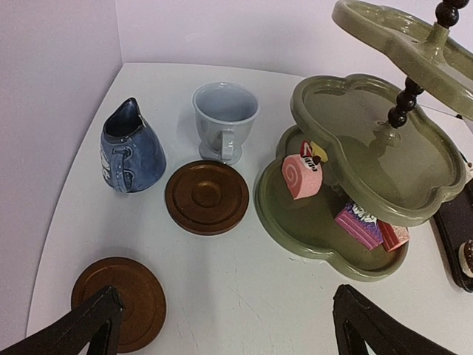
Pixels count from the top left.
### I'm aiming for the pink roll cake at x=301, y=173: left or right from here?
Right

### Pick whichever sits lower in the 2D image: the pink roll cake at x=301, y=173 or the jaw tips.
The jaw tips

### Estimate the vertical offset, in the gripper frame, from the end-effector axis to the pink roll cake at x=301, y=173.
Down: 0.047m

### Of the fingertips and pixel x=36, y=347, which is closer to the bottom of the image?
Pixel x=36, y=347

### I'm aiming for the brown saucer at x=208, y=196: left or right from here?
Left

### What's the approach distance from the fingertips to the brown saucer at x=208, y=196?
0.221m

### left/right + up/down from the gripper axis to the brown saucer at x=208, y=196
Left: 0.029m, down: 0.080m

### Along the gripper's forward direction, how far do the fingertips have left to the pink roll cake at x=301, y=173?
0.222m

